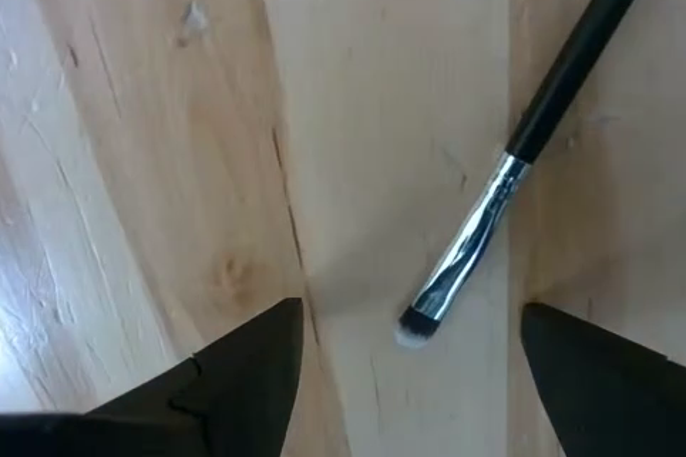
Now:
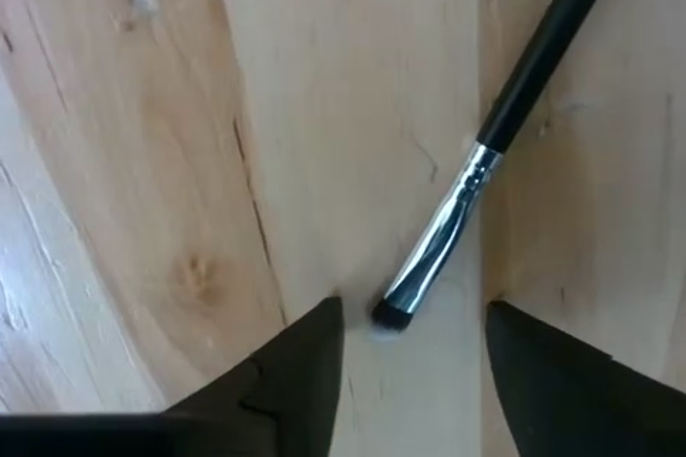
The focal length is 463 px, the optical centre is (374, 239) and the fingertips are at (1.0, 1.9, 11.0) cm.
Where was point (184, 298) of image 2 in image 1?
[219, 299]
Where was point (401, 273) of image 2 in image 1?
[428, 281]
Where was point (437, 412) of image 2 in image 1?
[462, 418]
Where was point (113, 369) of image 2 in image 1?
[149, 366]
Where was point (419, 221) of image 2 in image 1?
[448, 230]
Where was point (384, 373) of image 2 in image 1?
[411, 378]
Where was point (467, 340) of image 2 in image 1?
[495, 348]
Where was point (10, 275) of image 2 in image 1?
[62, 272]
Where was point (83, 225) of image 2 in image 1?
[130, 227]
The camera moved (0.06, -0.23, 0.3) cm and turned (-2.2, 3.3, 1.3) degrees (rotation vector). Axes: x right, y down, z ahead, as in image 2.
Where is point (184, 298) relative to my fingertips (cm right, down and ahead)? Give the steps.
Same point in image 1: (219, 299)
Lens distortion: small
With the camera's turn undone = (219, 299) rotated by (2.2, -3.3, -1.3) degrees = (191, 286)
Disparity in y = 286 − 298 = -12 px
Pixels from centre = 286 − 239 = 47 px
Depth = (focal length × move down − pixels from centre × move ahead) / disparity = (463 × (-0.23) − 47 × 0.3) / (-12) = (-106.49 − 14.1) / (-12) = -120.59 / (-12) = 10.0 cm
Right of the camera = (x − centre x) × depth / focal length = (184 − 374) × 10.0 / 463 = -4.1 cm
Down from the camera = (y − centre y) × depth / focal length = (298 − 239) × 10.0 / 463 = 1.3 cm
From the fingertips = (right, down, depth) − fingertips = (-4.1, 1.3, 10.0) − (1.0, 1.9, 11.0) = (-5.1, -0.6, -1.0) cm
Would closing now pinch that exact spot? no
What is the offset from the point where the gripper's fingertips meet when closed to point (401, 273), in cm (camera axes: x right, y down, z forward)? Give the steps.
Same point in image 1: (428, 281)
Lens distortion: small
With the camera's turn undone = (428, 281) rotated by (2.2, -3.3, -1.3) degrees = (402, 262)
Disparity in y = 262 − 273 = -11 px
Pixels from centre = 262 − 239 = 23 px
Depth = (focal length × move down − pixels from centre × move ahead) / disparity = (463 × (-0.23) − 23 × 0.3) / (-11) = (-106.49 − 6.9) / (-11) = -113.39 / (-11) = 10.3 cm
Right of the camera = (x − centre x) × depth / focal length = (401 − 374) × 10.3 / 463 = 0.6 cm
Down from the camera = (y − centre y) × depth / focal length = (273 − 239) × 10.3 / 463 = 0.8 cm
From the fingertips = (right, down, depth) − fingertips = (0.6, 0.8, 10.3) − (1.0, 1.9, 11.0) = (-0.4, -1.1, -0.7) cm
Would closing now pinch that exact spot? maybe
